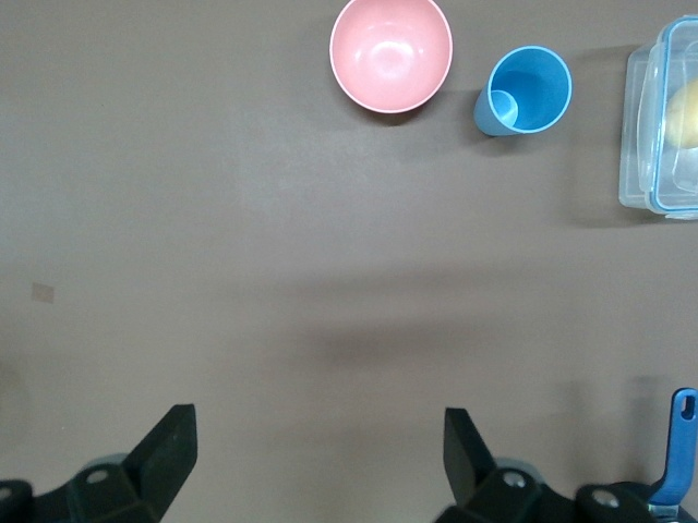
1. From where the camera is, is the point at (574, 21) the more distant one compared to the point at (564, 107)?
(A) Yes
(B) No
(A)
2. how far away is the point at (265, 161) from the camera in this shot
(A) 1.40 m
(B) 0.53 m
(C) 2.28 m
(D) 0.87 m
(B)
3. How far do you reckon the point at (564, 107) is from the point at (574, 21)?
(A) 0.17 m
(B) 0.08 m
(A)
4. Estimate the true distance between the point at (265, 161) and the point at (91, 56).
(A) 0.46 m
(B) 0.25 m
(B)
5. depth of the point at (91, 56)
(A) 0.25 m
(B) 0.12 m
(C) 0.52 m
(C)
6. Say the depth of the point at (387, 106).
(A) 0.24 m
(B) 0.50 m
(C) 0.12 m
(B)
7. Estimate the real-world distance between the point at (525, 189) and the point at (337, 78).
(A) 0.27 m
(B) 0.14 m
(A)
